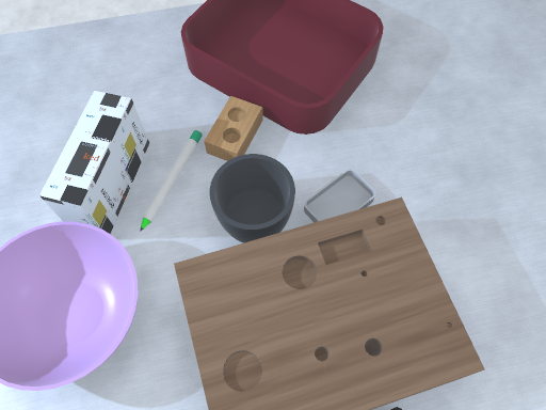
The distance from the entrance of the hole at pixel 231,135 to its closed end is 0.010 metres.
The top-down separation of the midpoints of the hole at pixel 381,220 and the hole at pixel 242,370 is 0.175 metres.
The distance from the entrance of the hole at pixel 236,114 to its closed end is 0.006 metres.
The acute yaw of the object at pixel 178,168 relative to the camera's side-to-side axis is 67 deg.
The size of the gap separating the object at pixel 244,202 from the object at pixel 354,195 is 0.015 metres.
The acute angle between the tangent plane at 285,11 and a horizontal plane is 0 deg.
